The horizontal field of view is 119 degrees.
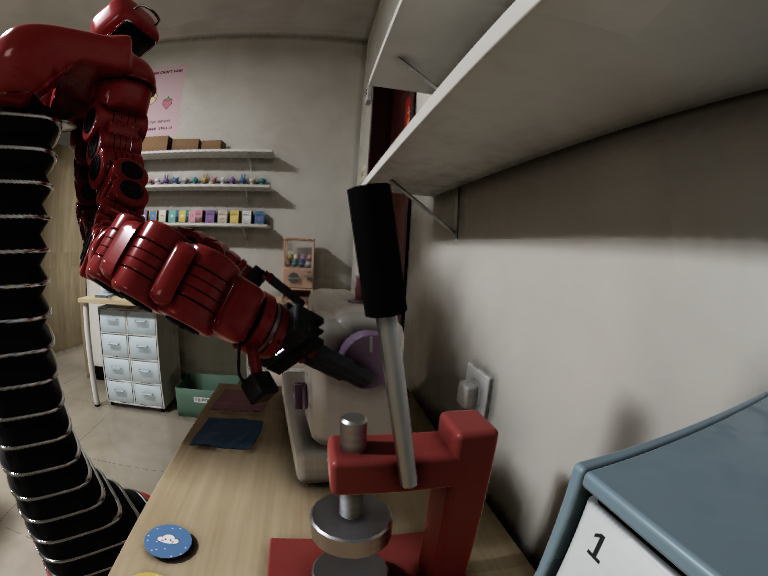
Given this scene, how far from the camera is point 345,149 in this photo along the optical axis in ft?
8.217

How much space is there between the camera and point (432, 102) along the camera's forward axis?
12.08 inches

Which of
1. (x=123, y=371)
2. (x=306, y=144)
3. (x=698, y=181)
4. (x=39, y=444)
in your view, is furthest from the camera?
(x=306, y=144)

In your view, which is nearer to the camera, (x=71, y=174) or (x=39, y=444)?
(x=39, y=444)

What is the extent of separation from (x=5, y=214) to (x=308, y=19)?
2430mm

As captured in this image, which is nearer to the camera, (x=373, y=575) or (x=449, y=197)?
(x=373, y=575)

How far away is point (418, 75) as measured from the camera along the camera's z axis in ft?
2.122

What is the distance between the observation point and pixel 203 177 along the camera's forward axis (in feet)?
7.567

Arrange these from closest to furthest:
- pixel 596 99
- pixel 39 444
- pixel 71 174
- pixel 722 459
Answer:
pixel 722 459
pixel 596 99
pixel 39 444
pixel 71 174

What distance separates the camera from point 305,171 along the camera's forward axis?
247.2 cm

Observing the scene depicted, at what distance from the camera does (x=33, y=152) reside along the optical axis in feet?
1.527

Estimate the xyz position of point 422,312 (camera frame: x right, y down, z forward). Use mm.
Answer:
(94, 60, 902)

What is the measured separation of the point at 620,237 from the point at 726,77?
0.583 feet

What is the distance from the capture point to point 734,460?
0.077m

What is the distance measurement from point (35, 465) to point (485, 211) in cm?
107.6

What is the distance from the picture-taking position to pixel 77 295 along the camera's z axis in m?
2.969

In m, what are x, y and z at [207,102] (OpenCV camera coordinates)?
(-1.299, -1.365, 2.268)

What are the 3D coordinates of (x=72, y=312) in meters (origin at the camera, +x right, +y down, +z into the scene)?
(-3.258, 0.256, 2.896)

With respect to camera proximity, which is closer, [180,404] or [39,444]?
[39,444]

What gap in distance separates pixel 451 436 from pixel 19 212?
2.757ft

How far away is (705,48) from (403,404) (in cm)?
29.8

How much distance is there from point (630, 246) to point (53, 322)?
13.844 feet

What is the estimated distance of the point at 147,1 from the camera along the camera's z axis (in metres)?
1.566
